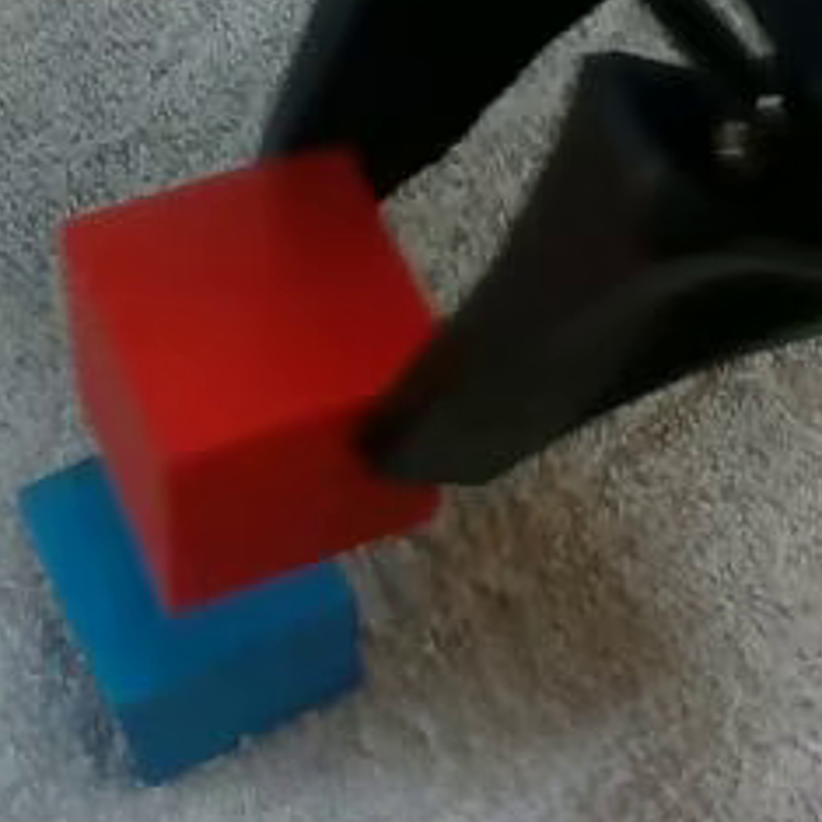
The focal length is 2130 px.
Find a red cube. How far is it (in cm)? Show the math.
Location: (239, 379)
Opposite edges: (190, 181), (330, 555)
Span in the image = sqrt((330 - 190)^2 + (555 - 181)^2) = 399 px
Actual span ≈ 5.2 cm
Depth = focal length * actual span / span in the image = 2130 * 5.2 / 399 = 27.8 cm
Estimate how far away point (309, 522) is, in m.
0.273
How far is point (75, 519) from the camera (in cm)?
32.4
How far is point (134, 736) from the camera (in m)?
0.323
